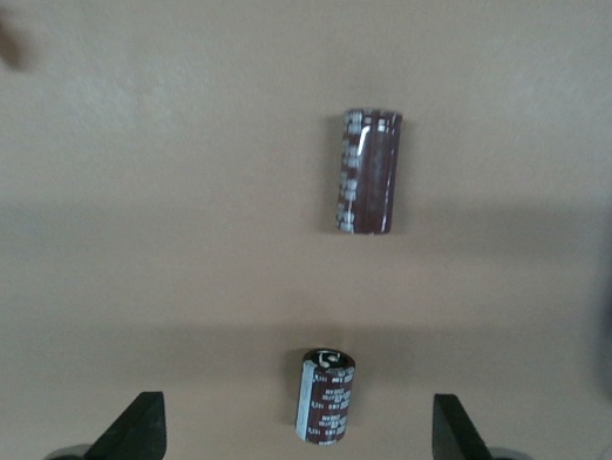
I'd like the distance from the camera to the electrolytic capacitor located at column 326, row 397. 0.245 meters
I'd like the distance from the camera to the spot at pixel column 602, row 374. 0.265 meters
I'd like the distance from the camera to the spot at pixel column 577, row 274. 0.256 meters
I'd like the distance from the camera to the spot at pixel column 436, row 263. 0.259 meters
I'd like the distance from the camera to the spot at pixel column 375, row 114. 0.221 meters
I'd like the distance from the camera to the spot at pixel column 189, row 63. 0.247 meters
Please tell me the depth of the spot at pixel column 587, row 432 as seen from the camera. 0.272 meters
From the camera's point of view, is the spot at pixel column 124, row 155 more than 0.1 meters away? (yes/no) yes
